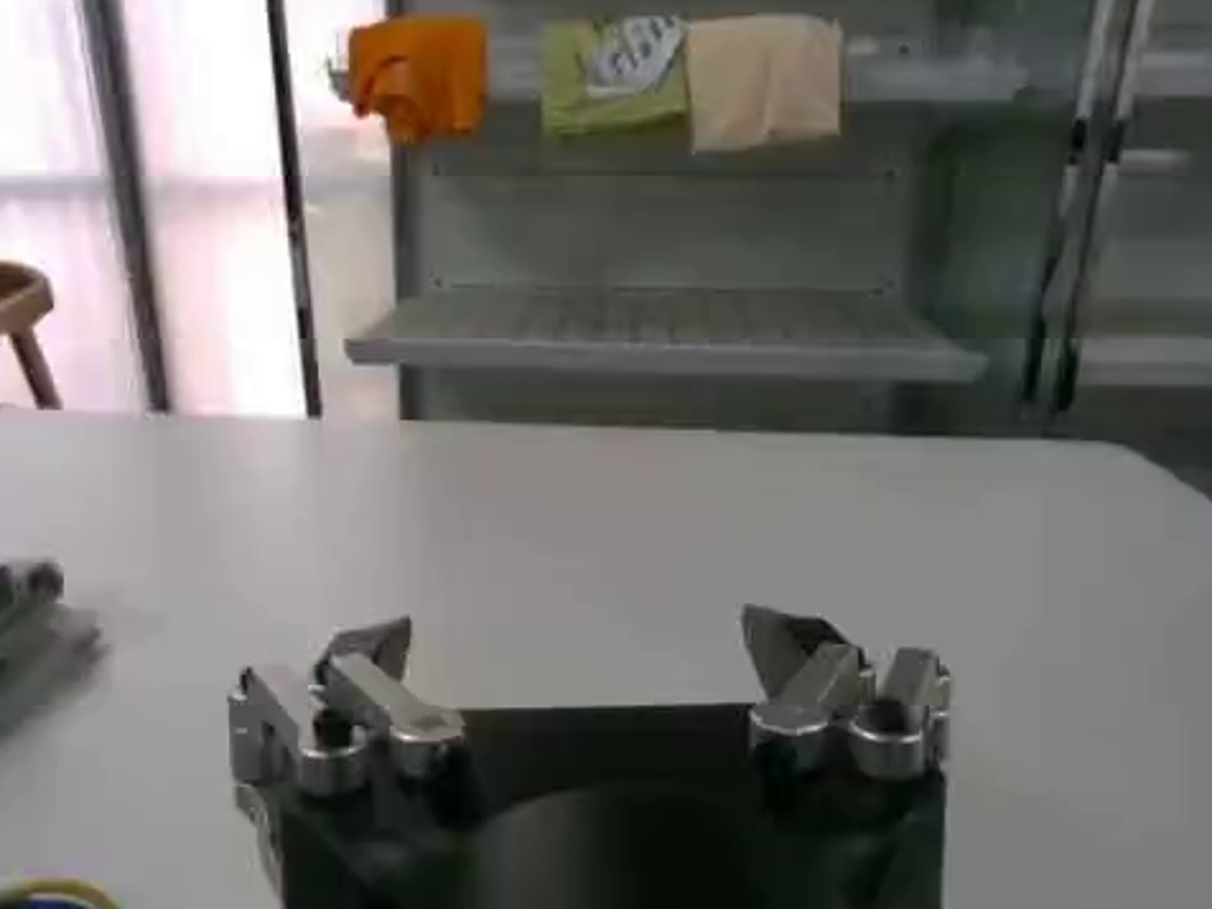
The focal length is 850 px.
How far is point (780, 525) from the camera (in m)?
0.51
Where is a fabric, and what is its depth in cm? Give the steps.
Position in the image: (765, 57)
Edge pixels: (688, 86), (840, 76)
Apparent size = √((840 - 688)² + (86 - 76)²) = 152 px
True size ≈ 19.1 cm
Depth = focal length × true size / apparent size = 850 × 19.1 / 152 = 106.8 cm
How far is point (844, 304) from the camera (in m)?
1.43
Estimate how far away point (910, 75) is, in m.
1.06
